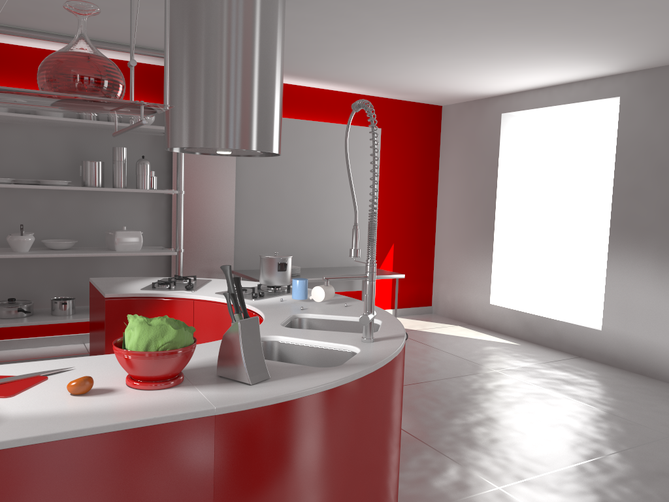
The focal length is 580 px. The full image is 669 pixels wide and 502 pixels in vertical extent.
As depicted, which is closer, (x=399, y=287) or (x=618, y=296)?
(x=618, y=296)

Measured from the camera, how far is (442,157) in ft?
23.5

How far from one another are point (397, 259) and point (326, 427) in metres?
5.42

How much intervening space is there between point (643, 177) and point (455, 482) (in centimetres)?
336

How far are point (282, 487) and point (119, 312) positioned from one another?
1.78 meters

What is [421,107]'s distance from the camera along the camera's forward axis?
7.01m

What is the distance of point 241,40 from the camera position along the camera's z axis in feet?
9.62

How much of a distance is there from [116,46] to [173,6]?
195 cm

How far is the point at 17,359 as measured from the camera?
4784mm

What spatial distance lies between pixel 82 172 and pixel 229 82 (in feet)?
7.24

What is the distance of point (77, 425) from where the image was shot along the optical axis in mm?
1325

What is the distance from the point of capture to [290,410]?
5.25ft

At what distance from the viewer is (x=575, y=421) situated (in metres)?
3.85

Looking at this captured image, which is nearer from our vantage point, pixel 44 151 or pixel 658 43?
pixel 658 43

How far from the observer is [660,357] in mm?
4829

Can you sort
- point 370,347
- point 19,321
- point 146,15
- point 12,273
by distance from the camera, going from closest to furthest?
1. point 370,347
2. point 146,15
3. point 19,321
4. point 12,273

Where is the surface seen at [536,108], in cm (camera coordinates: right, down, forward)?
(206, -145, 592)

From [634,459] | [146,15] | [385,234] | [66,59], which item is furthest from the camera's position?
[385,234]

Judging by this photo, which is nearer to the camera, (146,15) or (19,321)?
(146,15)

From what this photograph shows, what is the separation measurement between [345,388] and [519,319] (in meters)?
4.80

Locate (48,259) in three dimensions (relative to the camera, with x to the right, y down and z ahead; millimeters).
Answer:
(-2407, 74, 4867)

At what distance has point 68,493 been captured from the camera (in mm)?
1312

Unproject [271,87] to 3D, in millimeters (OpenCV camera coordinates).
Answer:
(-335, -870, 3079)
